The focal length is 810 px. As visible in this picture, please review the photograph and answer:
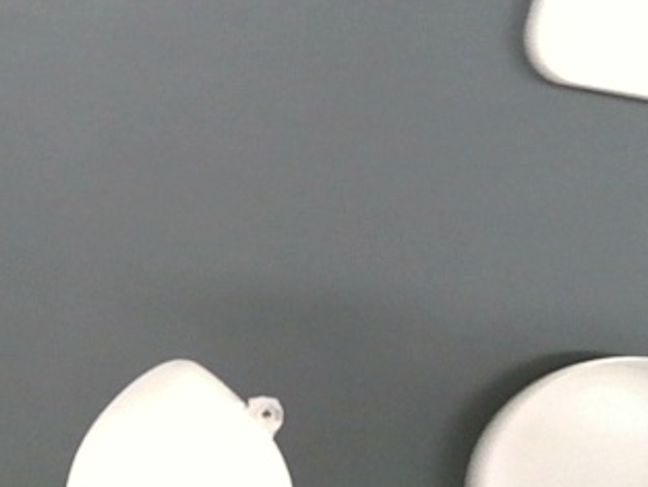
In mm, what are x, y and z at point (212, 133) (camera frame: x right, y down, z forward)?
(-77, -74, 544)

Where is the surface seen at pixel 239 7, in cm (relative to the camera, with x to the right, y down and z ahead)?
(-5.6, -15.3, 52.7)

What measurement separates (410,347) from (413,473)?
10.5cm

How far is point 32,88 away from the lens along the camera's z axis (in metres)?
0.52

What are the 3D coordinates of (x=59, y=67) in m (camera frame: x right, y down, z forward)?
(-0.175, -0.117, 0.517)

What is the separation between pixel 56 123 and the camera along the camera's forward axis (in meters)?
0.53

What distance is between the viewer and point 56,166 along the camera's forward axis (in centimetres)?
53.2

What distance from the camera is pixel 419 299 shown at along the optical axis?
0.59 meters

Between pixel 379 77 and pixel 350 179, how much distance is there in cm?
7.0

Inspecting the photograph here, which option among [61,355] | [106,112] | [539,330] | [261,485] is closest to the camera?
[261,485]

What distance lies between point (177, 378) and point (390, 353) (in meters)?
0.45

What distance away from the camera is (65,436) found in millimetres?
579

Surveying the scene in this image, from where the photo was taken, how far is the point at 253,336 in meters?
0.58

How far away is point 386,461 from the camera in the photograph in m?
0.62

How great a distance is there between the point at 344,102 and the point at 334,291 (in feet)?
0.43

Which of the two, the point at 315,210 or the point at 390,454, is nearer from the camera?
the point at 315,210

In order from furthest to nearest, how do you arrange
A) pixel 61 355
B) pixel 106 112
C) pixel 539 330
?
1. pixel 539 330
2. pixel 61 355
3. pixel 106 112

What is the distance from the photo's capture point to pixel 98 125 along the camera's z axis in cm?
53.1

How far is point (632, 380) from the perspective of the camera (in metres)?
0.62

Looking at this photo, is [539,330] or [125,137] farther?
[539,330]

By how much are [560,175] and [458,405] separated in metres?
0.18

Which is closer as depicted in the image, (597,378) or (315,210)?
(315,210)

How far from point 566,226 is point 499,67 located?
0.12 m
